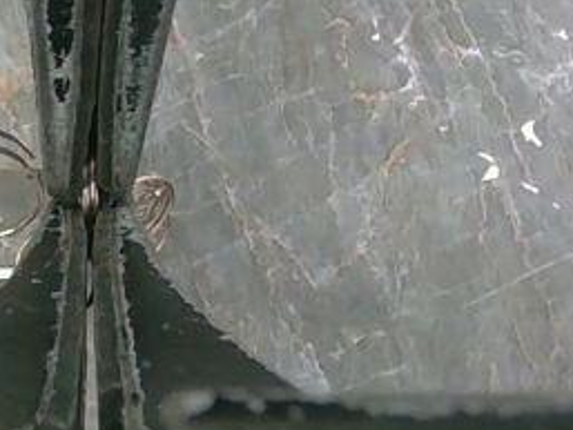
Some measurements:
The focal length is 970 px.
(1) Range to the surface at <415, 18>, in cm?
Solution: About 40.8 centimeters.
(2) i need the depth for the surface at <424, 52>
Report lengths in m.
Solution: About 0.408 meters.
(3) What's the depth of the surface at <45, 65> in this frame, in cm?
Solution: About 11.8 centimeters.
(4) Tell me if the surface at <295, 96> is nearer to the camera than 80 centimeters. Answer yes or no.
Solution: Yes.
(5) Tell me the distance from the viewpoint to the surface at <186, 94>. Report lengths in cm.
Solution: About 37.4 centimeters.
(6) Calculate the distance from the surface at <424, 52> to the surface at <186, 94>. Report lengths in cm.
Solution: About 10.3 centimeters.
